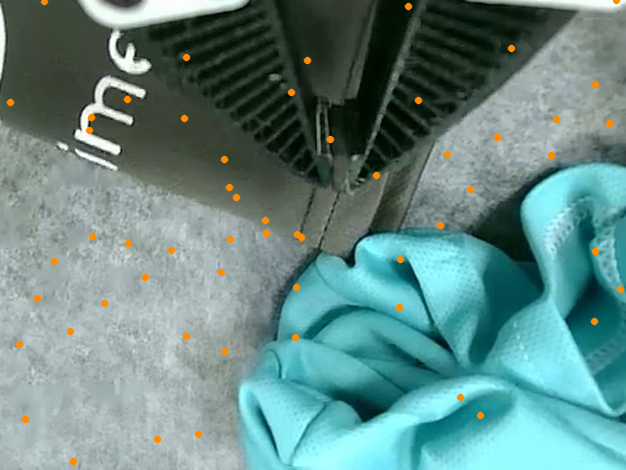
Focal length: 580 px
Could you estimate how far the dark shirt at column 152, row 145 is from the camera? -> 14.8 cm
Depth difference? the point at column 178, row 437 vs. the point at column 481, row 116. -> 2.9 cm
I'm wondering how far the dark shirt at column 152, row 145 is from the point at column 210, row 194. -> 1.9 cm
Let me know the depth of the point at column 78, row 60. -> 14.7 cm
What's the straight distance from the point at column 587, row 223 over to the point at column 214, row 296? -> 11.1 cm
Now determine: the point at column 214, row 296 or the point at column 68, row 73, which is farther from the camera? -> the point at column 214, row 296
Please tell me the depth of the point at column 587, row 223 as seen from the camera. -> 16.0 cm
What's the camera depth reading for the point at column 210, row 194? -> 15.0 cm
